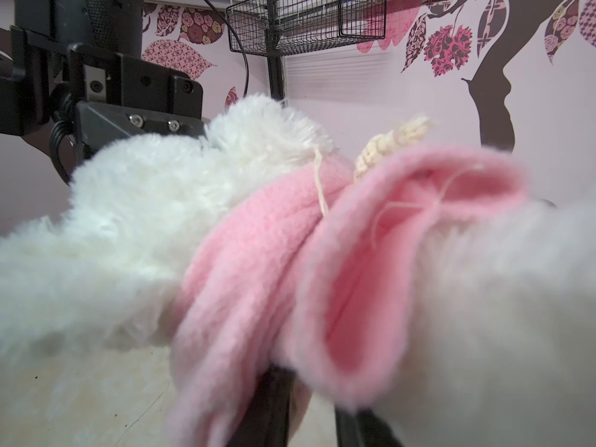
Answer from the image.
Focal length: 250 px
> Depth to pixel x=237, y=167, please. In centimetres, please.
approximately 9.2 cm
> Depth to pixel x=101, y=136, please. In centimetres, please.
approximately 13.5 cm
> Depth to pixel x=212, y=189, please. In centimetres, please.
approximately 8.6 cm
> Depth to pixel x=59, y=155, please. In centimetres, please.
approximately 18.0 cm
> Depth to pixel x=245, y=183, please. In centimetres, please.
approximately 8.8 cm
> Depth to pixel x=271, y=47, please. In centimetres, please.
approximately 70.4 cm
